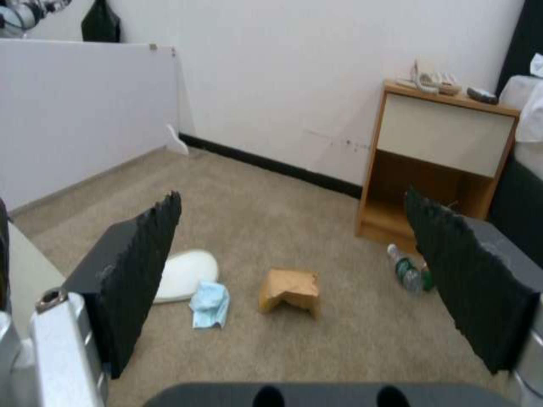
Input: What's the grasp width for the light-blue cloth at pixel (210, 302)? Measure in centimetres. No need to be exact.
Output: 10 centimetres
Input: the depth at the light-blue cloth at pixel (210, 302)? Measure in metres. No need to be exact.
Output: 0.69 metres
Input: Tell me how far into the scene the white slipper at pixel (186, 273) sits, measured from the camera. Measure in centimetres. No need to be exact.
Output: 75 centimetres
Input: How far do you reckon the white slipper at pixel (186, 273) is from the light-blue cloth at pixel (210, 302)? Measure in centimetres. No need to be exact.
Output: 11 centimetres
